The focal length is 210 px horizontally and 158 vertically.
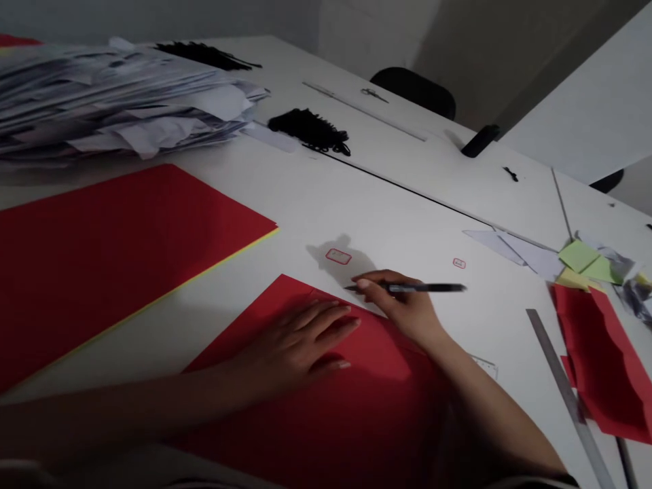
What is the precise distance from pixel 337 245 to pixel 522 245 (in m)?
0.44

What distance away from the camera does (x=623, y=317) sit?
0.36m

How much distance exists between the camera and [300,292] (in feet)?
1.01

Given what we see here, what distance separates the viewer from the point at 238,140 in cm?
45.4

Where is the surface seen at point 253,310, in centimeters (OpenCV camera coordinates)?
(-8.3, 10.7, 28.7)

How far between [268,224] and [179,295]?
15.5 cm

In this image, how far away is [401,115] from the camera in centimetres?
63.9

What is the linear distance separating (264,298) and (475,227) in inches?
17.76

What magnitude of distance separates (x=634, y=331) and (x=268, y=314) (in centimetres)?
81.1

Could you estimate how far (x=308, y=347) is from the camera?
0.24 m

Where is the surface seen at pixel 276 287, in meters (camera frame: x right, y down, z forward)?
(-0.062, 0.076, 0.310)

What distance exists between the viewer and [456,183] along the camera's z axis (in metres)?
0.50

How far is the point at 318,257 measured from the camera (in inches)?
13.45

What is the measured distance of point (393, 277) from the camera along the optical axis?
0.23m

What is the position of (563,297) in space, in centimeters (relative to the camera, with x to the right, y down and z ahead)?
(49.5, 15.0, 34.9)

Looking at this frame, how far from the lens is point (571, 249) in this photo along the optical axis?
1.393 ft

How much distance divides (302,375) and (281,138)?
528 millimetres

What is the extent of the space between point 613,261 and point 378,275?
2.437 feet
